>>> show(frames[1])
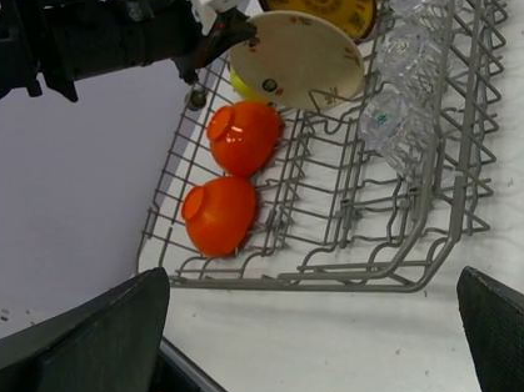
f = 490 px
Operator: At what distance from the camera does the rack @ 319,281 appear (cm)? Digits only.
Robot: 48.6
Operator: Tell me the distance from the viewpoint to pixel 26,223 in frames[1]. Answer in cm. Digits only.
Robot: 81.5
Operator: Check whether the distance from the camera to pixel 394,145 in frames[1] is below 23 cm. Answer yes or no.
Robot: No.
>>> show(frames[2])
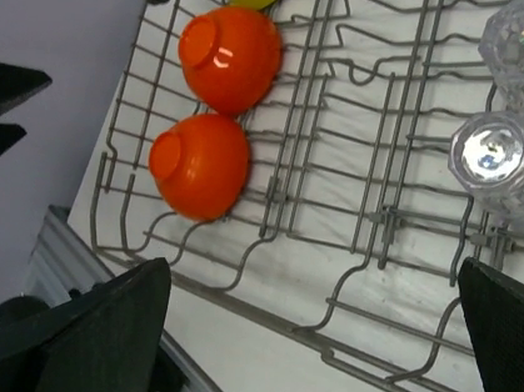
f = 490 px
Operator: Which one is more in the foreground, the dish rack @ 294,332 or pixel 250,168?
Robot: dish rack @ 294,332
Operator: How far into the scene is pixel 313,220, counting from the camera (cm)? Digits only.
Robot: 42.5
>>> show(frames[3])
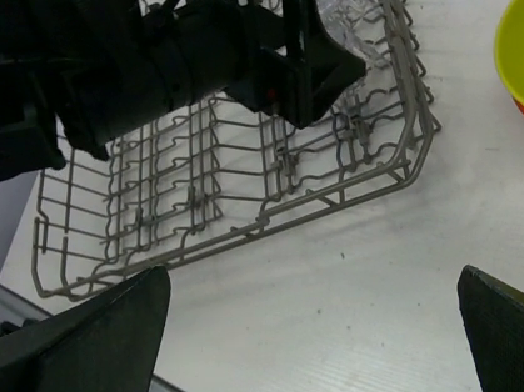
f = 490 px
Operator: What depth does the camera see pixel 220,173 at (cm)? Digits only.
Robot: 53.8
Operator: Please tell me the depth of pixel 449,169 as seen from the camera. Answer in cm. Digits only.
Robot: 37.6
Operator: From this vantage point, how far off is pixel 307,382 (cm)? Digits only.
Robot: 40.4
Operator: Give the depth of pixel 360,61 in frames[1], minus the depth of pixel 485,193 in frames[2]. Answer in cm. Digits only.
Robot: 25.0
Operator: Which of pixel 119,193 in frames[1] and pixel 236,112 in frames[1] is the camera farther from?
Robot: pixel 119,193 in frames[1]
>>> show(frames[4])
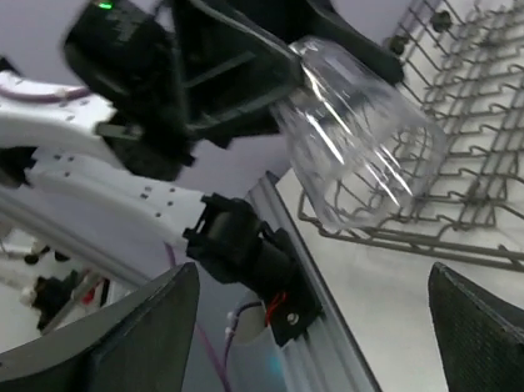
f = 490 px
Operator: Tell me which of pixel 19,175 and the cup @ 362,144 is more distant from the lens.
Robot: pixel 19,175
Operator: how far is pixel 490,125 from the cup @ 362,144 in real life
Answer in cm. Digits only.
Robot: 38.2
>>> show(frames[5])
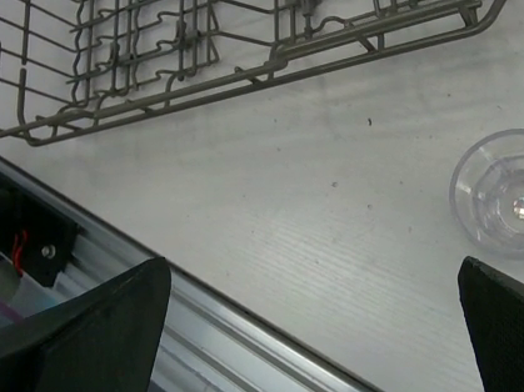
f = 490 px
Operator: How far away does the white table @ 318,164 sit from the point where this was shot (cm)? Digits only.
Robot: 36.5
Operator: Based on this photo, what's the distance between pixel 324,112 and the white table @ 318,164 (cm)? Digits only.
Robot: 3.9
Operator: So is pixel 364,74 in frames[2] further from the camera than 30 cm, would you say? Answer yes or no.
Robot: Yes.
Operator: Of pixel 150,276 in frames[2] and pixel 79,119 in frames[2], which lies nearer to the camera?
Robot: pixel 150,276 in frames[2]
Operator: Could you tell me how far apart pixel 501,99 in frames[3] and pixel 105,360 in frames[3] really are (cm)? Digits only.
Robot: 35.5
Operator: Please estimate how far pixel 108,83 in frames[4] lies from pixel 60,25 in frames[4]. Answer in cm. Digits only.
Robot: 44.5
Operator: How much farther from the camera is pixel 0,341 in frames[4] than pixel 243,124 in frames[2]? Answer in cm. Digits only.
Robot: 233.4
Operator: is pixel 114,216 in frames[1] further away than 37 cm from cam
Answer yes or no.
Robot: Yes.
